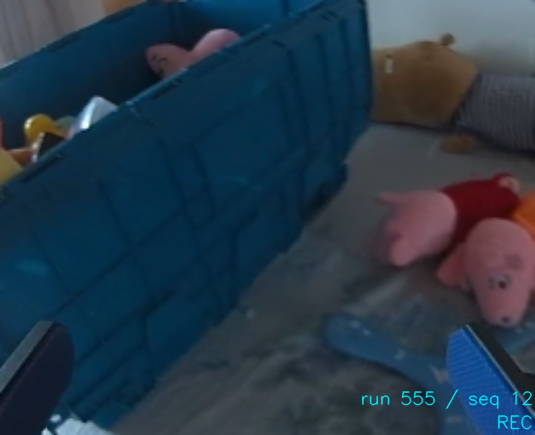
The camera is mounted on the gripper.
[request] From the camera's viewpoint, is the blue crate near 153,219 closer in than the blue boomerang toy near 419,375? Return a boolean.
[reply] true
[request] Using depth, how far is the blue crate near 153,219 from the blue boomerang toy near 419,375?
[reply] 30.1 centimeters
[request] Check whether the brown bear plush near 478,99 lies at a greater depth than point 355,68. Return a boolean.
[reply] true
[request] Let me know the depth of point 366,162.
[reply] 74.1 centimeters
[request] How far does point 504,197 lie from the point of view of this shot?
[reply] 48.9 centimeters
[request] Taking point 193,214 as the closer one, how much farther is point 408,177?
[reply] 32.1 centimeters
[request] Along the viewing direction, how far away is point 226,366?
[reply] 48.5 centimeters
